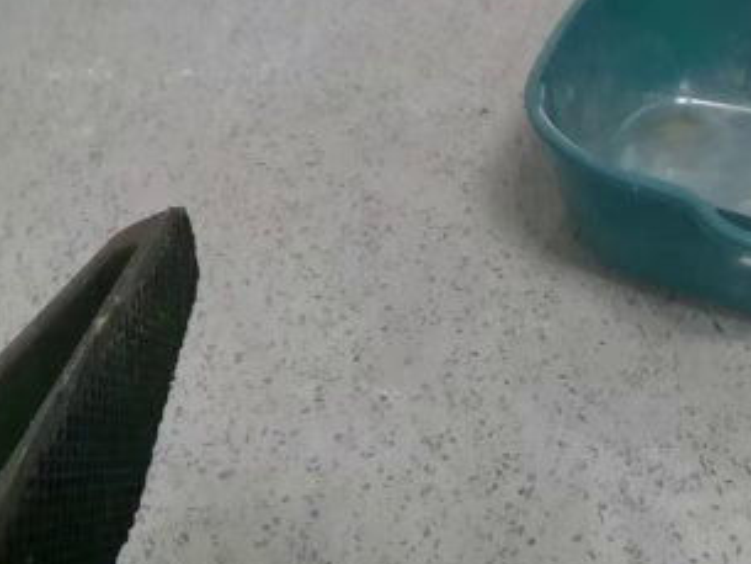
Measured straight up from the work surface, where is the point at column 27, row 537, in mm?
193 mm
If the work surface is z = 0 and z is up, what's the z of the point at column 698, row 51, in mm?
34 mm
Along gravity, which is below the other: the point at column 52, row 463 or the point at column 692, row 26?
the point at column 692, row 26
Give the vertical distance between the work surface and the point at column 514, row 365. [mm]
0 mm
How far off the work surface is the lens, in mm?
265 mm
